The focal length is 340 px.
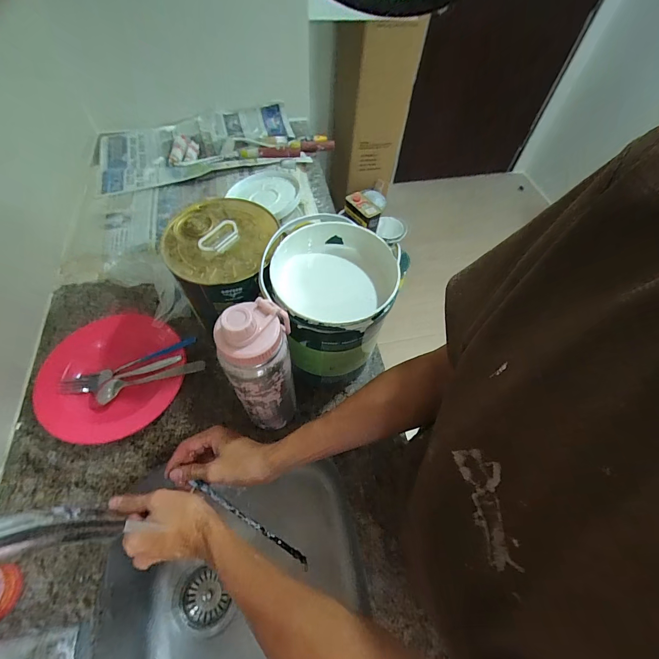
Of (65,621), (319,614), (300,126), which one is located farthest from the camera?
(300,126)

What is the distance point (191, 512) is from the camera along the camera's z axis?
37.4cm

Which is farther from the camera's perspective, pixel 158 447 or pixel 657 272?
pixel 158 447

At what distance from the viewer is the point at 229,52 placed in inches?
25.96

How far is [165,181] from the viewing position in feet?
2.61

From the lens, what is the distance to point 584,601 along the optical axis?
0.18 meters

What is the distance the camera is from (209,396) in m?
0.56

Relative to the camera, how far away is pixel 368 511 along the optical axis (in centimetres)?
47.4

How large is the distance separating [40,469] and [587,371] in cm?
66.2

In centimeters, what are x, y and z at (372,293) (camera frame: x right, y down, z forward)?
(5.8, -4.9, 45.9)

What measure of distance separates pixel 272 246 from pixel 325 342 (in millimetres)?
150

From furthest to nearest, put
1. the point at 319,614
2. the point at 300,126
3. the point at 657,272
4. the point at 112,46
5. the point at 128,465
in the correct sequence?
the point at 300,126
the point at 112,46
the point at 128,465
the point at 319,614
the point at 657,272

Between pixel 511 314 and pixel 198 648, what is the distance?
702mm

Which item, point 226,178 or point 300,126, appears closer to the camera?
point 226,178

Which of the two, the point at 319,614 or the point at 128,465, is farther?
the point at 128,465

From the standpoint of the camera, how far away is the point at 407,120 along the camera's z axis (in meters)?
1.60

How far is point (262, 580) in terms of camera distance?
12.43 inches

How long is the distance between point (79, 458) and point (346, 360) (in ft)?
1.38

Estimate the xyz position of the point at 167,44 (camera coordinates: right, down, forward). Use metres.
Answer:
(-0.325, -0.571, 0.673)

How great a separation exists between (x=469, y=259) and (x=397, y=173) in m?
0.66

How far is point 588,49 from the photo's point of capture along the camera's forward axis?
1.68 meters

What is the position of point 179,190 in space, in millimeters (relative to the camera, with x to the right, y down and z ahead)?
(-353, -327, 790)

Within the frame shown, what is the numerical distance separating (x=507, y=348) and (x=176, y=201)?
781 mm
